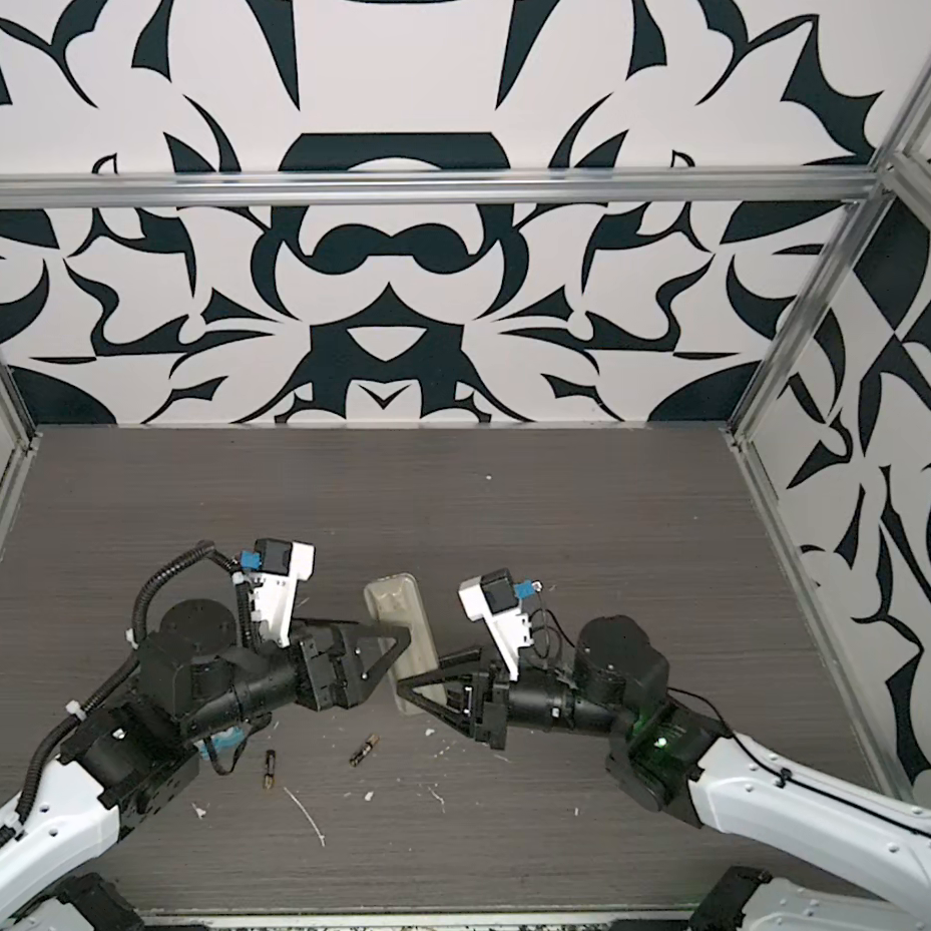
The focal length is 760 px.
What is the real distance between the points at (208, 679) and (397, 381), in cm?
72.6
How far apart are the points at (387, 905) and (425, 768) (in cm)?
15.4
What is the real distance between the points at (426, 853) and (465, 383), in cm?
70.8
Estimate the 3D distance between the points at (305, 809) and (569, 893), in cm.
29.6
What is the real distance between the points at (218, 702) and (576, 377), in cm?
84.3
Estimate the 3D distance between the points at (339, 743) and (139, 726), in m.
0.364
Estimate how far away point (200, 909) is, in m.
0.791
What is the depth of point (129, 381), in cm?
120.1
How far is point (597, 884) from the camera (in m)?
0.808
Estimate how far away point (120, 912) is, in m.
0.670
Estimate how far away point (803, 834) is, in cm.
52.3
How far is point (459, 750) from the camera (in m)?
0.896
